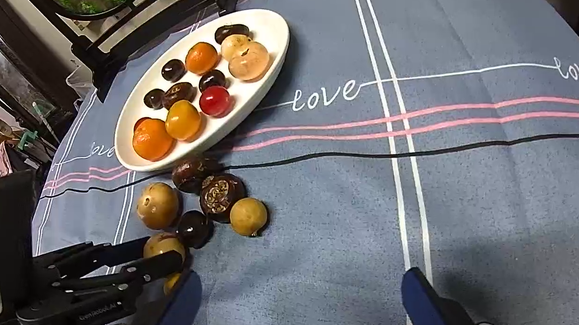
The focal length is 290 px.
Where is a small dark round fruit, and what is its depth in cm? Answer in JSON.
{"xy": [195, 230], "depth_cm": 22.4}
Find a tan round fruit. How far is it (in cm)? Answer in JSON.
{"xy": [159, 200], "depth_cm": 24.1}
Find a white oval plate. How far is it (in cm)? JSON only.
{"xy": [269, 28], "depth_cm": 30.5}
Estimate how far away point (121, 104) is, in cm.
42.7
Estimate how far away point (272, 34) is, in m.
0.298
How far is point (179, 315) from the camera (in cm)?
9.0
